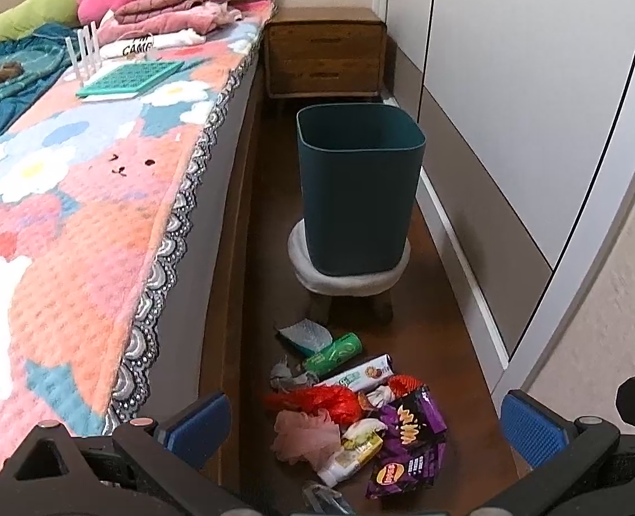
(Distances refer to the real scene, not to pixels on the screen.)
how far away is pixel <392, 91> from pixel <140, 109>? 1277 mm
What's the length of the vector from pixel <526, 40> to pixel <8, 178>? 983 mm
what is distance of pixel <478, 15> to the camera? 789 mm
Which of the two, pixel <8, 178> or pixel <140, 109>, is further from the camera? Pixel <140, 109>
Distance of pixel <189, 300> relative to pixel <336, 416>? 424 mm
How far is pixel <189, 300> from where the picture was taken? 540 mm
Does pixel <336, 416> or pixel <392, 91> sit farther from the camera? Pixel <392, 91>
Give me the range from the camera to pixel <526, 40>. 617 mm
